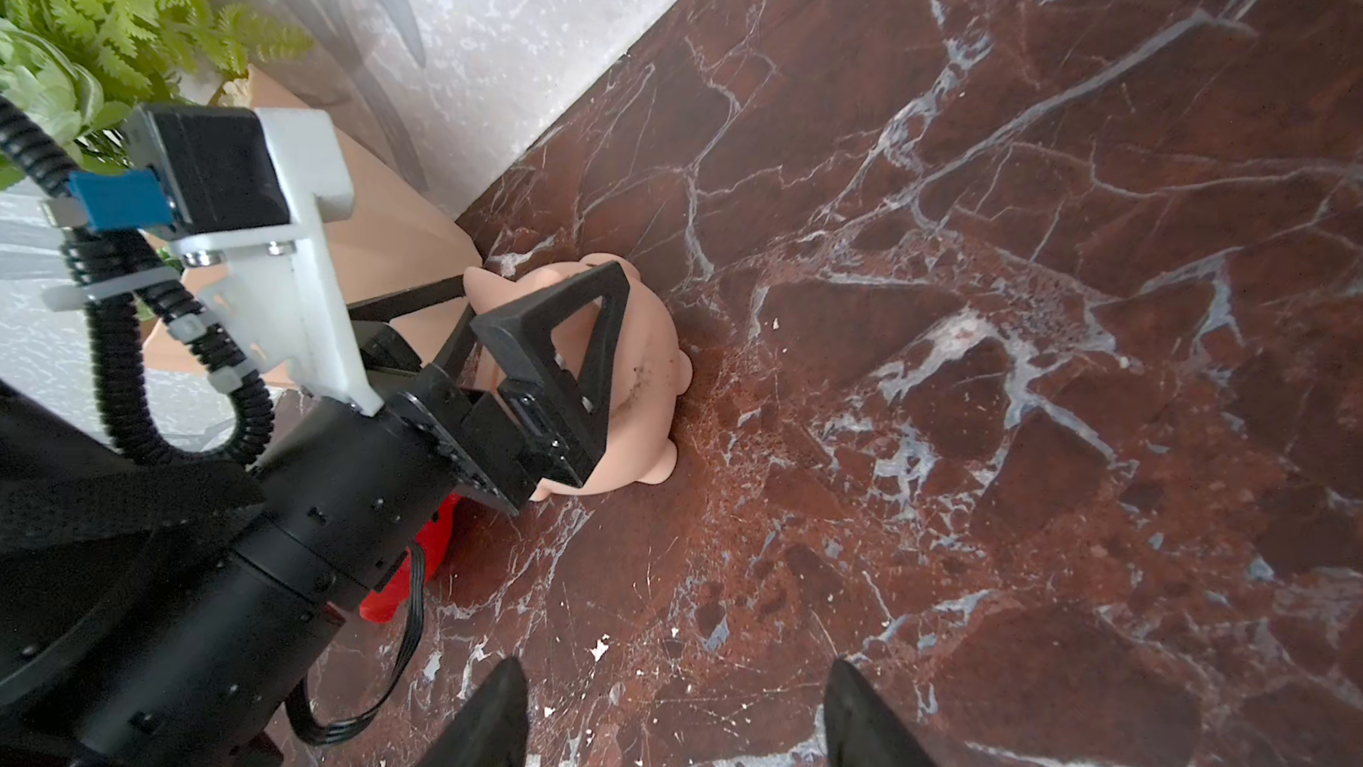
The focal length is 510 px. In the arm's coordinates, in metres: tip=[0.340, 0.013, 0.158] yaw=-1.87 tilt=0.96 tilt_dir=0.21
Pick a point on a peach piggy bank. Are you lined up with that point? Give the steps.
Peach piggy bank: pixel (653, 369)
Spot straight below the gripper: (880, 628)
Gap right in the image ≈ -0.079 m
Gap up in the image ≈ 0.108 m
Image right, in the arm's axes = (cos(yaw), sin(yaw)) = (cos(-1.87), sin(-1.87)) = (-0.295, -0.956)
Image up, in the arm's axes = (-sin(yaw), cos(yaw)) = (0.956, -0.295)
Move = gap right × image right + gap up × image up = -0.079 × (-0.295, -0.956) + 0.108 × (0.956, -0.295) = (0.127, 0.044) m
New position = tip + move = (0.340, 0.013) + (0.127, 0.044) = (0.467, 0.057) m
Length of the move = √(0.127² + 0.044²) = 0.134 m
Lined up (within 0.02 m)? 0.134 ≥ 0.02, so no
